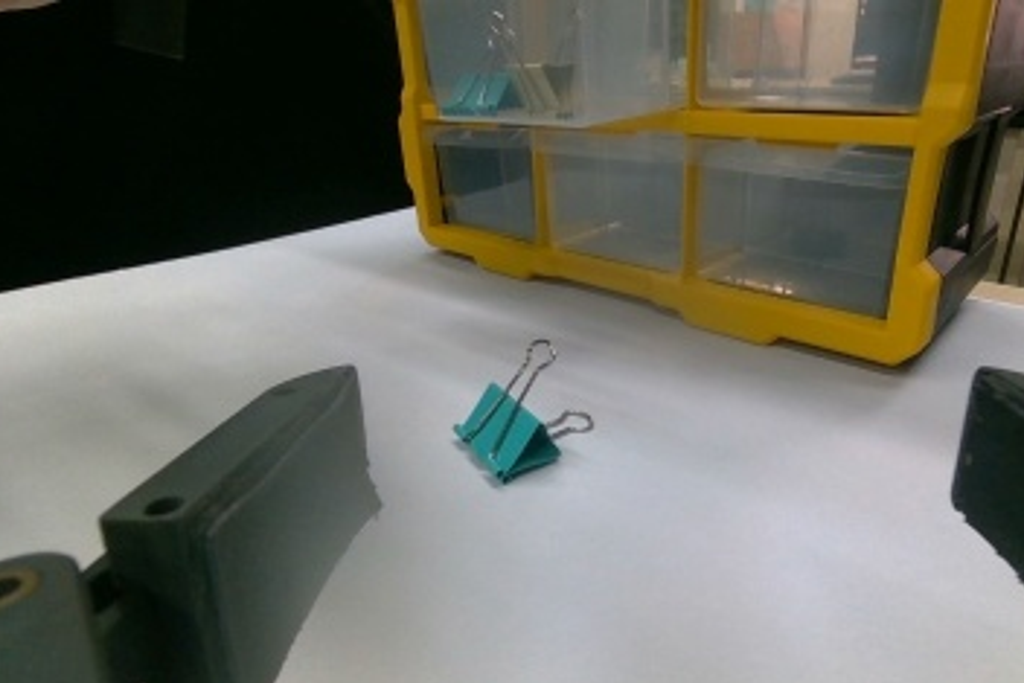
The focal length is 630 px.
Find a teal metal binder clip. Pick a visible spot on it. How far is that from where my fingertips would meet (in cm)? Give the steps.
Where the fingertips would meet: at (651, 385), depth: about 11.2 cm
Teal metal binder clip: at (510, 440), depth: about 24.6 cm
Ahead = object depth - fingertip depth = 24.6 - 11.2 = 13.4 cm
Right of the fingertips: about -4.4 cm
Down from the fingertips: about 2.9 cm
Straight-line distance = sqrt(ahead^2 + right^2 + down^2) = sqrt(13.4^2 + (-4.4)^2 + 2.9^2) = 14.4 cm
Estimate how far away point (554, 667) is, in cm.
16.9
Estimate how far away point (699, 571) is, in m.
0.199
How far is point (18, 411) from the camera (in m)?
0.309
